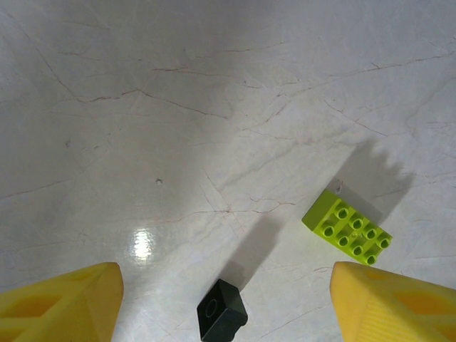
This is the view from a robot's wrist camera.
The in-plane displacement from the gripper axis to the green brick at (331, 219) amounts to 7.7 centimeters right and 4.7 centimeters down.
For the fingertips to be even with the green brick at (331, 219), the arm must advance 9.8 centimeters.
